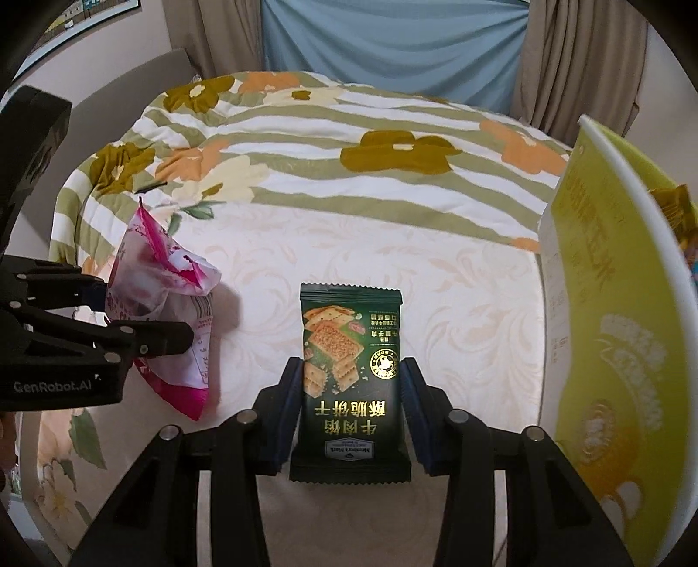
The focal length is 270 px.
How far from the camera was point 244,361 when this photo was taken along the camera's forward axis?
15.1cm

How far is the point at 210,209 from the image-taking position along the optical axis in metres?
0.232

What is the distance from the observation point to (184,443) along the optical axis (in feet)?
0.204

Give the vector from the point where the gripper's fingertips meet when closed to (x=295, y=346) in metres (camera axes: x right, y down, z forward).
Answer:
(-0.034, -0.008, 0.026)

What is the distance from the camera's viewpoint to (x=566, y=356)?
116 millimetres

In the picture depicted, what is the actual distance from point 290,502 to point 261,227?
0.649 ft

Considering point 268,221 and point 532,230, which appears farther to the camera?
point 532,230

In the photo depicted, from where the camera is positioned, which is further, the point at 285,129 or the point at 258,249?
the point at 285,129

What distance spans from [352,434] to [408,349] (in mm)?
68

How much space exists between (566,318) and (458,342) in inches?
2.92

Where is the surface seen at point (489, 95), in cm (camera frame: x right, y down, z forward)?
(64.7, -95.0, 85.5)

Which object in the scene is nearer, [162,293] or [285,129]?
[162,293]

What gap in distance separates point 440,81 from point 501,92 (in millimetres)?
294

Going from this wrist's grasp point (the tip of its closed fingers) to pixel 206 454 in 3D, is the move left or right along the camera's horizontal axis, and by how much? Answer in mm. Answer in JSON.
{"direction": "left", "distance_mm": 44}

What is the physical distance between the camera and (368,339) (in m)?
0.121

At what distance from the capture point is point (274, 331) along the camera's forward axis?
0.160 m

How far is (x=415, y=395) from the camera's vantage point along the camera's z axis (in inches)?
3.55

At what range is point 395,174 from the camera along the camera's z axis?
0.494 metres

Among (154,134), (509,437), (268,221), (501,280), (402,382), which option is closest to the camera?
(509,437)

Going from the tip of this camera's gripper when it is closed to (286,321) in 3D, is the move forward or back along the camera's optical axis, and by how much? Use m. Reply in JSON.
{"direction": "forward", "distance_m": 0.034}

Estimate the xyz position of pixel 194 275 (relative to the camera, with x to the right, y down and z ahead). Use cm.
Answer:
(-8.3, -1.2, 12.5)

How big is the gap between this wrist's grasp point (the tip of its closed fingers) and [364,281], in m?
0.068

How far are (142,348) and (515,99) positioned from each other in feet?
4.503

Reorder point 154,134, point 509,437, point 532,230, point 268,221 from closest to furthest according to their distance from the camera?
point 509,437 → point 268,221 → point 532,230 → point 154,134

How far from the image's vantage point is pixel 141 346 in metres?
0.093

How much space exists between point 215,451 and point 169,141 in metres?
0.962

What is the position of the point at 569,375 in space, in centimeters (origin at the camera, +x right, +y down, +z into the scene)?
(12.1, 4.2, 10.7)
